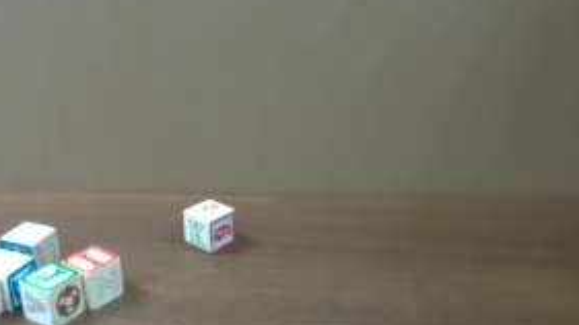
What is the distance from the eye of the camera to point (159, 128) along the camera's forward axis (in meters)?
0.623

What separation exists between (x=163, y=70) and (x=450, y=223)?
0.287 metres

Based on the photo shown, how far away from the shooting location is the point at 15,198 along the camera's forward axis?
617 mm

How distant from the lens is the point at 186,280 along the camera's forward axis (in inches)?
19.17

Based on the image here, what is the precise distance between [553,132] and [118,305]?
420mm

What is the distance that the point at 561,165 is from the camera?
637mm

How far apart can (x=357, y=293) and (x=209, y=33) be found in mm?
265

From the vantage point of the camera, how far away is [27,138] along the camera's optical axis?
62.5cm

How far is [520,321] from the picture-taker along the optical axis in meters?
0.443

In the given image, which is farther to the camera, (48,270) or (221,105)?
(221,105)

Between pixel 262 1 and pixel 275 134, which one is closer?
pixel 262 1

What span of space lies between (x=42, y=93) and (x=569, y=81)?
477 mm

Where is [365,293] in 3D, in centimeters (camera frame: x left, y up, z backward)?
(-5.5, -9.4, -47.5)

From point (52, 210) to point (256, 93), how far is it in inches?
8.33

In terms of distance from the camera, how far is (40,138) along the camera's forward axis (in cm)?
62.5

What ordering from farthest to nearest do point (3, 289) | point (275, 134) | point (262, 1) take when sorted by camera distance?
point (275, 134)
point (262, 1)
point (3, 289)

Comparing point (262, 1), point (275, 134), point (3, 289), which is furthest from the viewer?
point (275, 134)

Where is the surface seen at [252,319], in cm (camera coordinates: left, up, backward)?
(2.5, -10.5, -44.0)

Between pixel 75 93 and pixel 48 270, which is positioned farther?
pixel 75 93

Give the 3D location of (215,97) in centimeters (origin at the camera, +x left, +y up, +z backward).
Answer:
(6.7, 5.8, -61.3)

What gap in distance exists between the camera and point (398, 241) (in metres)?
0.548

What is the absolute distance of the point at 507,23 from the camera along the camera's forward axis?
591 millimetres

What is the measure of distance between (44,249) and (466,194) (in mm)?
384
